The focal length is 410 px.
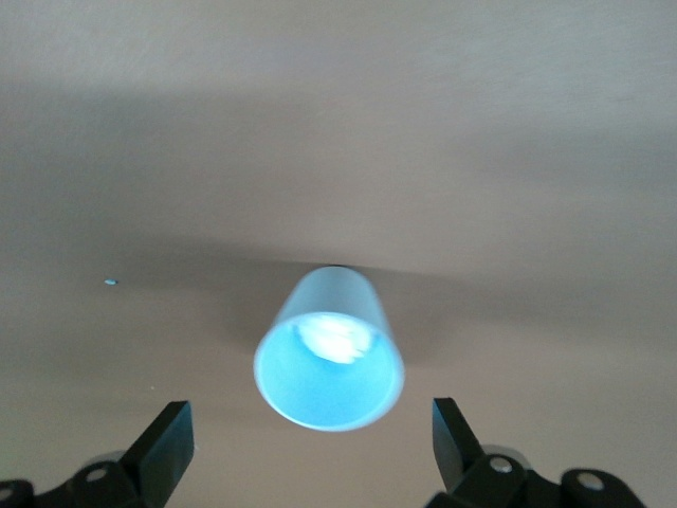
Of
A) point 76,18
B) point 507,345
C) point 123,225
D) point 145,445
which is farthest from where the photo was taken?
point 507,345

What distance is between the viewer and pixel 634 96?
233mm

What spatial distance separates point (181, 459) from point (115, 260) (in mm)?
192

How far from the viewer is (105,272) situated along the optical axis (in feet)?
0.952

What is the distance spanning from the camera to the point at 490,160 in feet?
0.821

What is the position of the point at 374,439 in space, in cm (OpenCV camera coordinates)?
(2.9, 15.6, 34.5)

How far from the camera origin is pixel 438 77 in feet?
0.765

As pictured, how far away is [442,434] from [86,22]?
27.6cm

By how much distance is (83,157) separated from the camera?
0.847 ft

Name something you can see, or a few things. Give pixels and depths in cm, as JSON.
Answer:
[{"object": "paler blue cup", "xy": [330, 355], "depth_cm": 26.6}]

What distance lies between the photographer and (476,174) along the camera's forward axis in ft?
0.832

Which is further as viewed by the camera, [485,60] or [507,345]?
[507,345]

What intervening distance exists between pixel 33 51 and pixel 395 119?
21.4cm

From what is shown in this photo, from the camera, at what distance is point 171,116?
0.246m

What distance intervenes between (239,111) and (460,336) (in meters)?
0.215

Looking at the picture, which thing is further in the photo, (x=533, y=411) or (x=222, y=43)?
(x=533, y=411)

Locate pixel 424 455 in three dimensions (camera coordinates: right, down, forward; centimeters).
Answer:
(7.2, 17.2, 34.9)

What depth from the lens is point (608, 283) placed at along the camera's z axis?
0.279m
